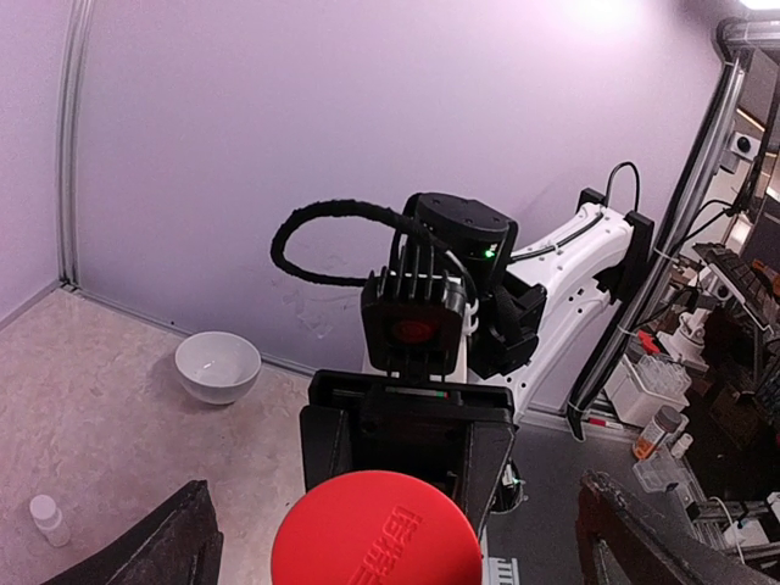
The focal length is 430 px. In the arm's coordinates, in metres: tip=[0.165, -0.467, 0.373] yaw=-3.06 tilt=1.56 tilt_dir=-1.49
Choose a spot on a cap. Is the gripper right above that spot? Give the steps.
Cap: pixel (375, 533)
Where the gripper would land: (396, 506)
Offset right in the image ~ -0.004 m
Offset up in the image ~ -0.007 m
Image right, in the arm's axes = (cos(yaw), sin(yaw)) = (cos(-3.06), sin(-3.06)) = (-0.997, -0.082)
Image up, in the arm's axes = (-sin(yaw), cos(yaw)) = (0.082, -0.997)
Move = offset right * image right + offset up * image up = -0.004 * (-0.997, -0.082) + (-0.007) * (0.082, -0.997) = (0.003, 0.007) m
Goal = tip + move = (0.165, -0.467) + (0.003, 0.007) = (0.168, -0.460) m
Distance to move = sqrt(0.003**2 + 0.007**2) = 0.008 m
Lined up (within 0.02 m)? 0.008 < 0.02, so yes
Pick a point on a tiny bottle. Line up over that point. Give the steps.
Tiny bottle: pixel (46, 519)
Where the gripper would land: (396, 506)
Offset right in the image ~ -0.257 m
Offset up in the image ~ 0.089 m (measured in the arm's xy plane; from this camera angle, the point appears below the landing spot)
Image right, in the arm's axes = (cos(yaw), sin(yaw)) = (cos(-3.06), sin(-3.06)) = (-0.997, -0.082)
Image up, in the arm's axes = (-sin(yaw), cos(yaw)) = (0.082, -0.997)
Move = offset right * image right + offset up * image up = -0.257 * (-0.997, -0.082) + 0.089 * (0.082, -0.997) = (0.264, -0.068) m
Goal = tip + move = (0.165, -0.467) + (0.264, -0.068) = (0.429, -0.535) m
Distance to move = sqrt(0.264**2 + (-0.068)**2) = 0.273 m
Lined up before moving (within 0.02 m)? 0.273 >= 0.02, so no
